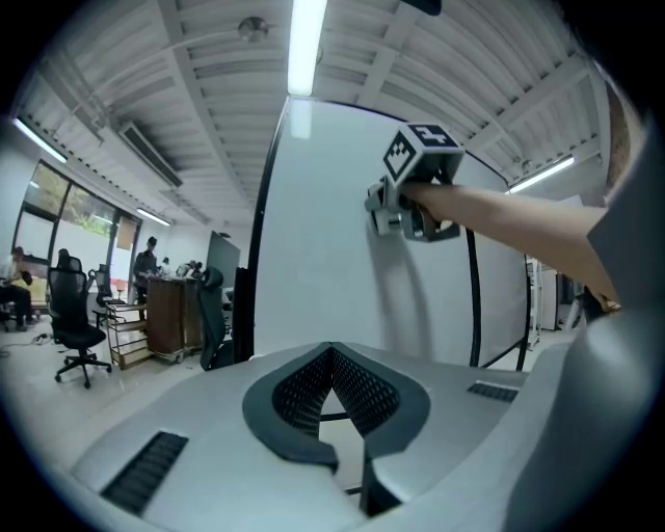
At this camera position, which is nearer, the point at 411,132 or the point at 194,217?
the point at 411,132

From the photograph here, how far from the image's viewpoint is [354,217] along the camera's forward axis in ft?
1.127

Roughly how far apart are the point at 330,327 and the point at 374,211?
0.253 metres

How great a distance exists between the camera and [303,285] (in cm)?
30.5

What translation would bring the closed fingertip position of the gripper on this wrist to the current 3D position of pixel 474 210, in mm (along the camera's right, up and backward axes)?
(157, 116, -30)

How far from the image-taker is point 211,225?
151.62 inches

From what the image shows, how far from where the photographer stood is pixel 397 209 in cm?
22.1

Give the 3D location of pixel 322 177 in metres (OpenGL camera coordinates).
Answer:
(-0.022, 0.207, -0.344)

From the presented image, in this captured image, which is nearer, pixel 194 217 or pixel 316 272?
pixel 316 272

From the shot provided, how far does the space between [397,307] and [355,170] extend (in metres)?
0.348

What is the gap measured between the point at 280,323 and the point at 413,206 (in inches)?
12.21

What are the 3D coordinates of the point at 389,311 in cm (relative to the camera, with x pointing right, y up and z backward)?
(12.7, -10.4, -32.7)

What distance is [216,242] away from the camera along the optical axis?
70.30 inches

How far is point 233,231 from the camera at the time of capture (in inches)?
155.14

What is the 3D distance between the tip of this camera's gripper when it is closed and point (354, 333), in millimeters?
222

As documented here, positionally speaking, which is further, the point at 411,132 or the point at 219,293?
the point at 219,293

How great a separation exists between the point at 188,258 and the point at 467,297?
5.528 meters

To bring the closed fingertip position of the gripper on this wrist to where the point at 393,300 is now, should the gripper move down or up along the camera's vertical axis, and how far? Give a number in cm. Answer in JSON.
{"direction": "down", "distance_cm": 2.9}

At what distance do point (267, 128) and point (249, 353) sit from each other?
231.0 cm

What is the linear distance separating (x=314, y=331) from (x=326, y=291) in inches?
3.35

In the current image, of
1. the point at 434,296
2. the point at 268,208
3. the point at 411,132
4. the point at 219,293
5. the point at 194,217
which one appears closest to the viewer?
the point at 411,132

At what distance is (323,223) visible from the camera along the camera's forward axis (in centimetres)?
32.8

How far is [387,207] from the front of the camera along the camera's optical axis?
22.6cm

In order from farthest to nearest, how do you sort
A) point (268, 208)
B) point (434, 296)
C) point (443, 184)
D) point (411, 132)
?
point (434, 296), point (268, 208), point (443, 184), point (411, 132)

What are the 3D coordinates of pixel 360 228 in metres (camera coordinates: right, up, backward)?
(0.063, 0.081, -0.342)

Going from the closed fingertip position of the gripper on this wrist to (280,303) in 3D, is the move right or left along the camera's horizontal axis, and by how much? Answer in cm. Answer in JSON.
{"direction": "left", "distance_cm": 10.9}

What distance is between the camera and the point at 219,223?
3.902m
